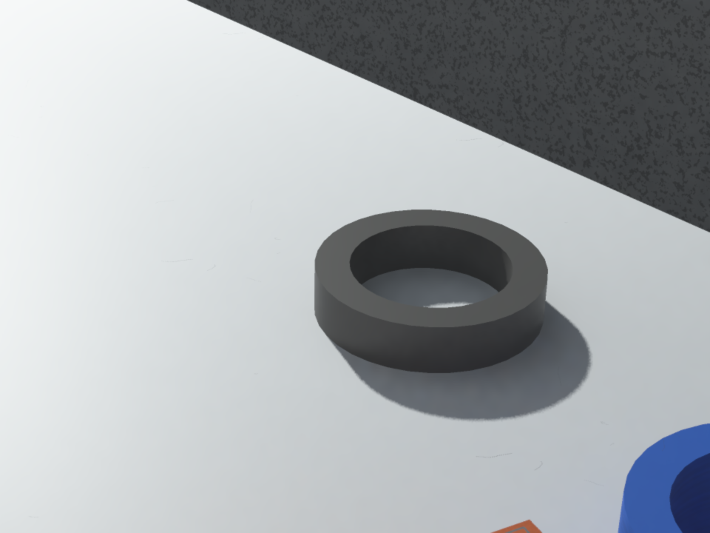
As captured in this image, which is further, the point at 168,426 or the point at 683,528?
the point at 168,426

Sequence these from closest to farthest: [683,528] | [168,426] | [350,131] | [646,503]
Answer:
[646,503] < [683,528] < [168,426] < [350,131]

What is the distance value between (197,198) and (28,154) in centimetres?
11.0

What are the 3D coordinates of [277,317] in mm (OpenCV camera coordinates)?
(-36, 24, 729)

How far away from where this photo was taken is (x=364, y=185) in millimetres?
847

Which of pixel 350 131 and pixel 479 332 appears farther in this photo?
pixel 350 131

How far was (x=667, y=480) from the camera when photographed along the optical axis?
0.550m

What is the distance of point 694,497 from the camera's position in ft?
1.875

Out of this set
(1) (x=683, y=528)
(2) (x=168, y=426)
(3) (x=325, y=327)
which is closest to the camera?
(1) (x=683, y=528)

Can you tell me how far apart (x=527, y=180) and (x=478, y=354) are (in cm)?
18.9

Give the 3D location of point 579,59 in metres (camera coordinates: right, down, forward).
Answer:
(0.168, -0.155, 1.172)

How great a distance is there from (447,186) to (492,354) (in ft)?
0.572

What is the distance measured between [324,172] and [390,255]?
11.2 cm

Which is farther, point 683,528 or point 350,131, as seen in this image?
point 350,131

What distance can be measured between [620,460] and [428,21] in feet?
2.288

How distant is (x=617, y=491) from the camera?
0.623 m

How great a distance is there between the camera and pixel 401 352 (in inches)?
27.14

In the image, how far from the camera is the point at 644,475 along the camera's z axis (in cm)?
55.2

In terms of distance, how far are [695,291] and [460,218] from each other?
119 mm

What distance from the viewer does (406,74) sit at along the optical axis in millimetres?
1319

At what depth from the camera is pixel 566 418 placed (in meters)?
0.665

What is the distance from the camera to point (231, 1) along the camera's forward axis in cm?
146.3

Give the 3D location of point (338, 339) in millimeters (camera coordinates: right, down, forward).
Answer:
(-8, 33, 708)
